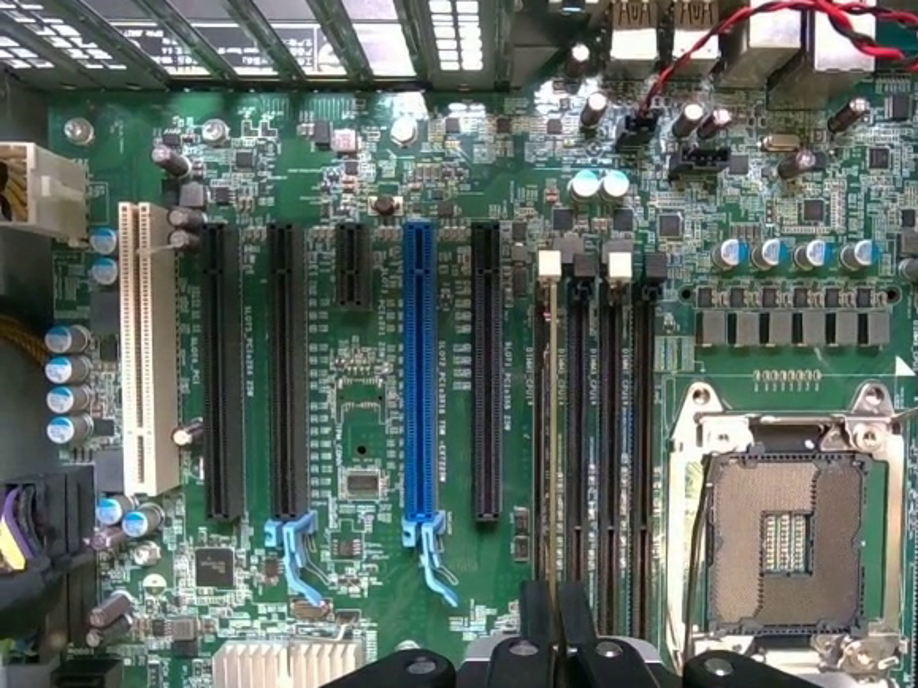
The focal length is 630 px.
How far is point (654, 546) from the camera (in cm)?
19.9
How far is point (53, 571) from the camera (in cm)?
15.1
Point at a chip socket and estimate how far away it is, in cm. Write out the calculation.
Pixel: (787, 512)
Edge pixels: (788, 454), (788, 633)
Size in the image = 633 - 454 = 179 px
Physical size ≈ 5.8 cm
Distance = focal length · physical size / size in the image = 630 · 5.8 / 179 = 20.4 cm
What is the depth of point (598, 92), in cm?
19.4
